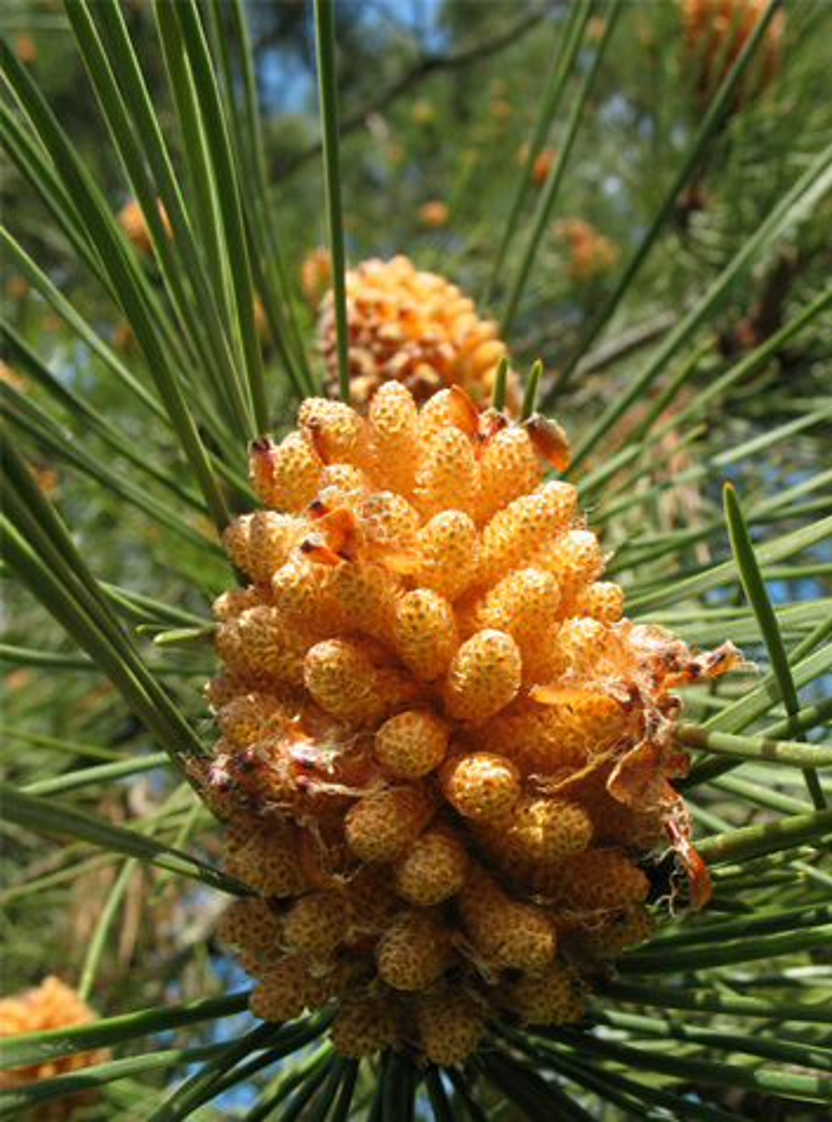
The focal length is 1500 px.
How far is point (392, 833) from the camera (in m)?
0.11
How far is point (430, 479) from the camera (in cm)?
11.7
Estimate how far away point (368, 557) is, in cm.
11.2
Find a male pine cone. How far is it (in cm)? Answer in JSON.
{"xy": [432, 731], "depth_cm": 11.0}
